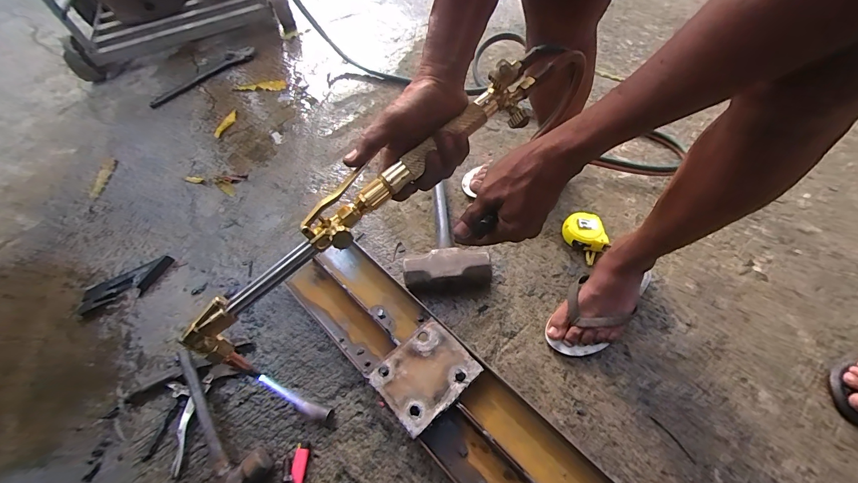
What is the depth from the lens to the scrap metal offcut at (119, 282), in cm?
76.6
